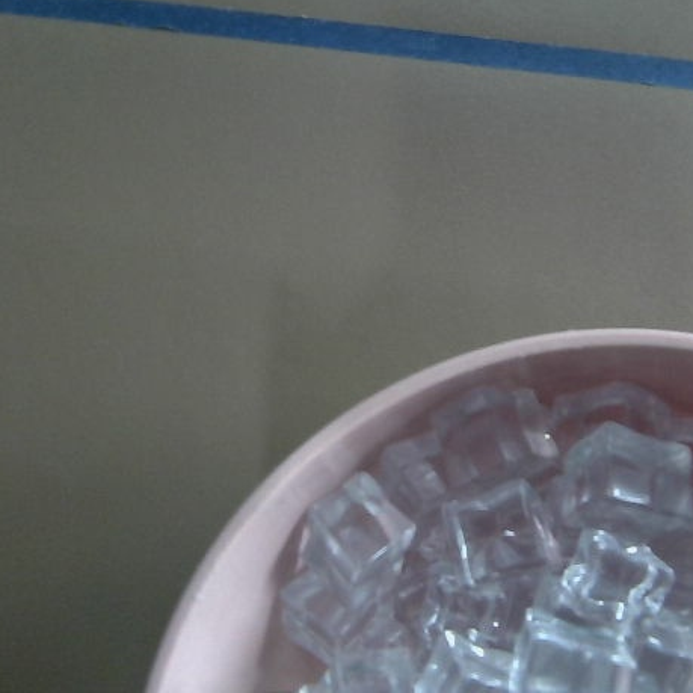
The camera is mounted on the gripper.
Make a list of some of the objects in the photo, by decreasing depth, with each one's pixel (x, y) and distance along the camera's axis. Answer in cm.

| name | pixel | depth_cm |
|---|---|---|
| clear plastic cube | [574, 415] | 18.7 |
| clear plastic cube | [314, 616] | 18.5 |
| clear plastic cube | [412, 470] | 18.4 |
| clear plastic cube | [505, 529] | 18.2 |
| clear plastic cube | [491, 613] | 18.1 |
| clear plastic cube | [486, 432] | 18.1 |
| clear plastic cube | [358, 541] | 18.0 |
| clear plastic cube | [607, 582] | 17.2 |
| clear plastic cube | [553, 654] | 16.1 |

